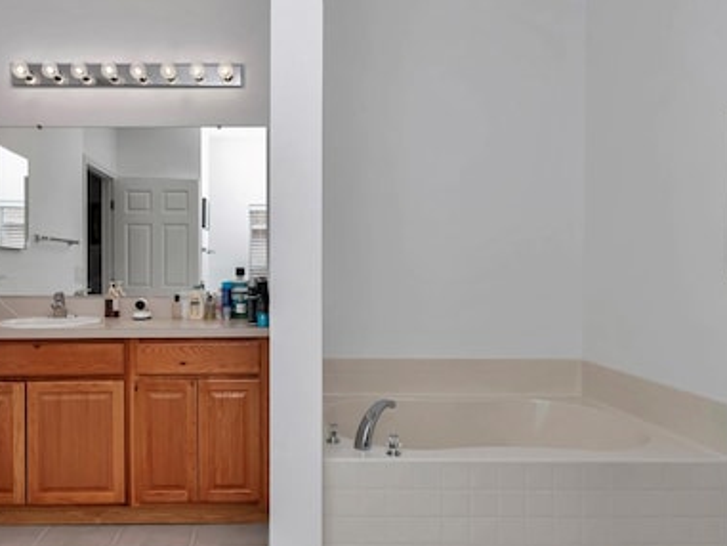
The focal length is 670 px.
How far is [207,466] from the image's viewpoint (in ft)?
8.87

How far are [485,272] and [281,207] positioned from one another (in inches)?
59.5

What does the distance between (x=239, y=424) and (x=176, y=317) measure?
0.69m

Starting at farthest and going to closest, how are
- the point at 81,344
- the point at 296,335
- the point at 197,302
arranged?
the point at 197,302 > the point at 81,344 > the point at 296,335

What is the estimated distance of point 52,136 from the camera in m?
3.09

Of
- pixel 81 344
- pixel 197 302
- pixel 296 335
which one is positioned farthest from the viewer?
pixel 197 302

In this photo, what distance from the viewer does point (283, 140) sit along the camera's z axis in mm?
2062

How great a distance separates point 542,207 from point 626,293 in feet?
1.94

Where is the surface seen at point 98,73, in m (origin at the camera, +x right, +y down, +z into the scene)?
(-1.28, -0.97, 3.06)

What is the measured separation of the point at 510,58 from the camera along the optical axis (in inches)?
129

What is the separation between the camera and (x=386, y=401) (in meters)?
2.58

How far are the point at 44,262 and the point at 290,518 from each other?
186 centimetres

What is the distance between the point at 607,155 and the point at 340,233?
4.07 ft

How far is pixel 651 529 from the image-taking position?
2.34 metres

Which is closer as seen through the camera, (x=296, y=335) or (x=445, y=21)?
(x=296, y=335)

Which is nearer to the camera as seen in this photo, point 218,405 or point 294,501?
point 294,501

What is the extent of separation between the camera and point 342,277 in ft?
10.5

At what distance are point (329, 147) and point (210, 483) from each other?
1.60 m

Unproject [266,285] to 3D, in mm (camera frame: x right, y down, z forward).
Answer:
(-447, 56, 3008)

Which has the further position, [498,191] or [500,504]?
[498,191]

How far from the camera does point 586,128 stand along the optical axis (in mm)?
3329

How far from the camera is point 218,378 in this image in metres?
2.72

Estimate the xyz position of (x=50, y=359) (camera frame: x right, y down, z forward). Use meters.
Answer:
(-1.28, 0.36, 2.59)
